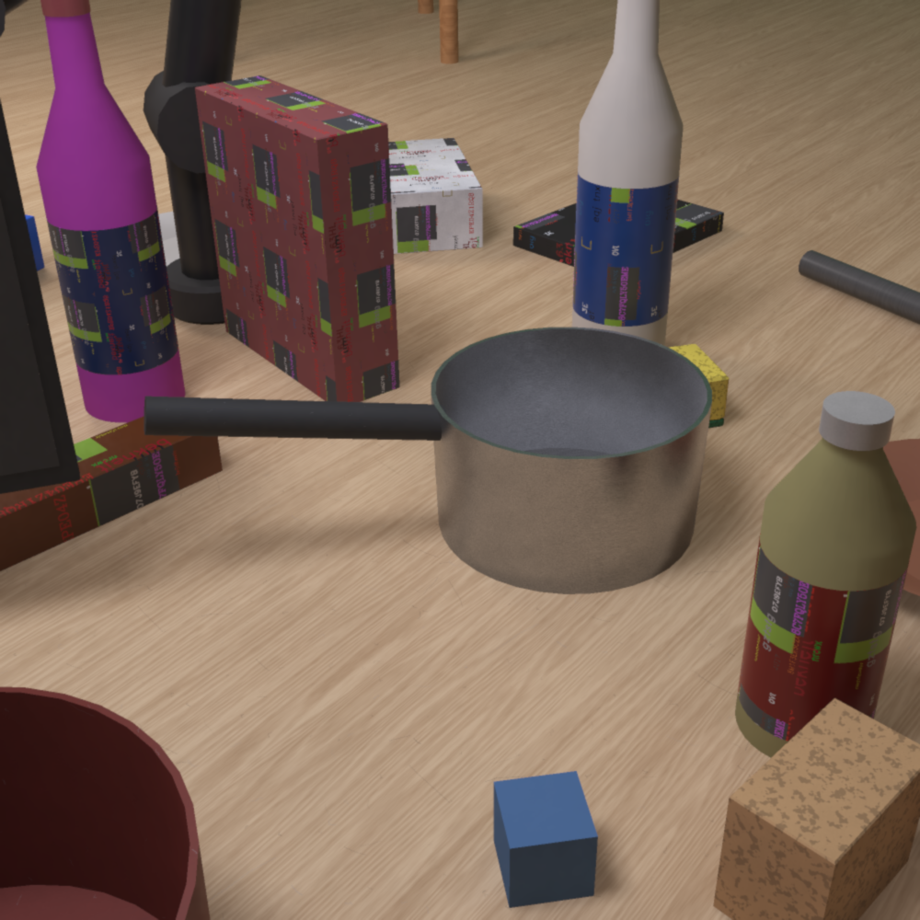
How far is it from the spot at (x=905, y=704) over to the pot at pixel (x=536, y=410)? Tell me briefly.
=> ~31.5 cm
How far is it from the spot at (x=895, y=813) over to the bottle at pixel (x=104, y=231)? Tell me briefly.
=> ~61.0 cm
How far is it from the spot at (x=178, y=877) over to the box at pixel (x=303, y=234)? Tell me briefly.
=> ~50.0 cm
